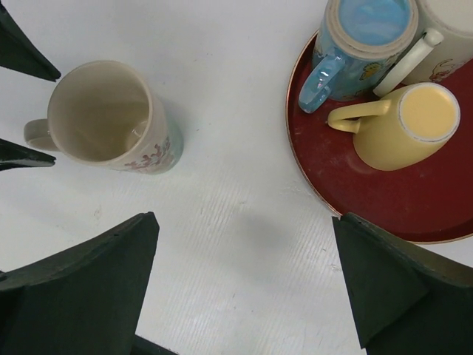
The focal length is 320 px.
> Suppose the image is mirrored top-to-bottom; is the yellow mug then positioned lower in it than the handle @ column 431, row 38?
No
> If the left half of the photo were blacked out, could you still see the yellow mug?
Yes
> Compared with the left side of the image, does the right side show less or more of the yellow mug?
More
